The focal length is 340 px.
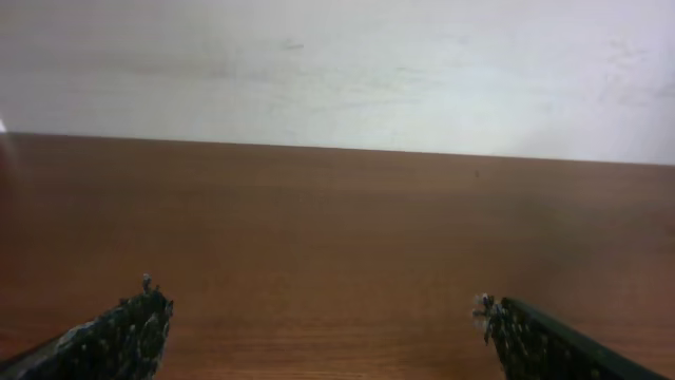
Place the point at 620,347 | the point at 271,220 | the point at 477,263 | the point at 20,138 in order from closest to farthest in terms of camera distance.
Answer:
the point at 620,347, the point at 477,263, the point at 271,220, the point at 20,138

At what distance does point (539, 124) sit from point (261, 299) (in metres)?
0.573

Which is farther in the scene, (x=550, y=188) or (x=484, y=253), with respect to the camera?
(x=550, y=188)

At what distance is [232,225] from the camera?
0.406m

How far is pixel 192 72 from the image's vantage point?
0.561m

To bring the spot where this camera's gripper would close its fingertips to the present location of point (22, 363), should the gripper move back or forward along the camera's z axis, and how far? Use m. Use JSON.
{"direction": "back", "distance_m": 0.037}

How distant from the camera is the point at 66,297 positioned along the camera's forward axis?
0.983 ft

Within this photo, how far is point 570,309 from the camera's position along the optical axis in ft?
1.059

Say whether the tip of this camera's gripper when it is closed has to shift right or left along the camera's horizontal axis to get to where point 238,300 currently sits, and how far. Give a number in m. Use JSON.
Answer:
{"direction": "left", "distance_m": 0.089}

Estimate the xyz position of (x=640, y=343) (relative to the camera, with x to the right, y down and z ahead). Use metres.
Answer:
(0.262, 0.133, 0.294)

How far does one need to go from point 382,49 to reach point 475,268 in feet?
1.210

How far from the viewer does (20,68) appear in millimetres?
553

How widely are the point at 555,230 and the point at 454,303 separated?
21.1 centimetres

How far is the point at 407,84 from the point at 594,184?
35.1 centimetres

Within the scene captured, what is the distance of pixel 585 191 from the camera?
0.538 metres

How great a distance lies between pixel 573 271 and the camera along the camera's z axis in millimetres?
369

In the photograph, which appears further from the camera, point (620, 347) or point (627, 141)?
point (627, 141)

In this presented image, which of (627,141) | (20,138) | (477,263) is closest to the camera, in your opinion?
(477,263)

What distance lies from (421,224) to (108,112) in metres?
0.558

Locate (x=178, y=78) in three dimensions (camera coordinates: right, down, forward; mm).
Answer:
(-264, -186, 565)

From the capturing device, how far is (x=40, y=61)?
21.59 inches

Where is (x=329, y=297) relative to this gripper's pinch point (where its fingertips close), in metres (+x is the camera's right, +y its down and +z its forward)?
(-0.007, 0.065, 0.224)

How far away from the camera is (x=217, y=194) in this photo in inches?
18.20

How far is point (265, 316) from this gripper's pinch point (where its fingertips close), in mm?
224

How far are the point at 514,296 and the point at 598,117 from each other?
46.8cm

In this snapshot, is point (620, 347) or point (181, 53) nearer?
point (620, 347)

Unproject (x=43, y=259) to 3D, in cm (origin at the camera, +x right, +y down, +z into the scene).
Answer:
(-29.4, 6.8, 33.9)
